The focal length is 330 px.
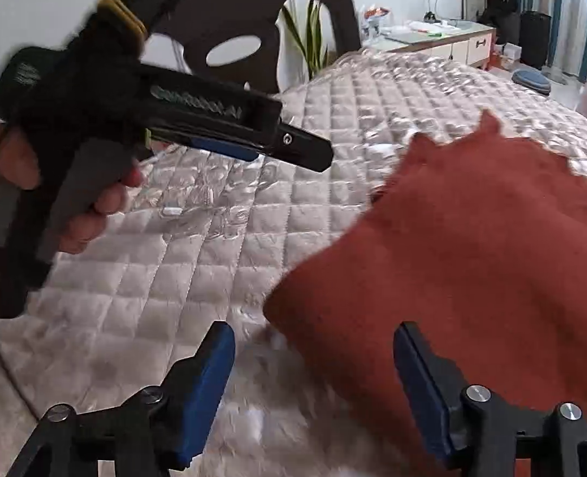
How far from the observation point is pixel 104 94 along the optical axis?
0.095 meters

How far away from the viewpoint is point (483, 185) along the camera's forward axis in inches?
7.59

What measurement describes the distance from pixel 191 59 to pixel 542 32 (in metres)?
3.709

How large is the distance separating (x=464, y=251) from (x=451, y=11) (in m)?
2.987

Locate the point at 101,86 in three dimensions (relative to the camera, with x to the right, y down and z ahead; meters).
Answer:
(-0.068, -0.053, 0.094)

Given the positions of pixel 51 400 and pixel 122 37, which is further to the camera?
pixel 51 400

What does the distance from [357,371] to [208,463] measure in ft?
0.283

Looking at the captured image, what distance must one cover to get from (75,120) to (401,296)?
159 mm

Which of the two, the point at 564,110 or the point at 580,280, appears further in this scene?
the point at 564,110

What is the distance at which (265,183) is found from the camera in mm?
252

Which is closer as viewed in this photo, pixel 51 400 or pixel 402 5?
pixel 51 400

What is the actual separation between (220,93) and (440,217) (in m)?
0.136

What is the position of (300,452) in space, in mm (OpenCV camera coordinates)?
(2, 98, 131)

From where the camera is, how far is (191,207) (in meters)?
0.243

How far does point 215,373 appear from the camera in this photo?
9.4 cm

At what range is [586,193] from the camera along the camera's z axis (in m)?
0.188

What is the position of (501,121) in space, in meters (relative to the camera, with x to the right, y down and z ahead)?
(0.222, -0.129, 0.295)

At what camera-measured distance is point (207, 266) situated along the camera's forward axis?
20.1 cm

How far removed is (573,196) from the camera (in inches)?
7.36

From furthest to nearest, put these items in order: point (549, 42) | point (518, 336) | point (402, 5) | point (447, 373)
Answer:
point (549, 42)
point (402, 5)
point (518, 336)
point (447, 373)

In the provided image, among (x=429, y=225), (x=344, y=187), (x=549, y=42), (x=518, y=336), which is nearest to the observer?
(x=518, y=336)

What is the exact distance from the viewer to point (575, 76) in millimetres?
2342

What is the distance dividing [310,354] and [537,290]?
12.5 centimetres
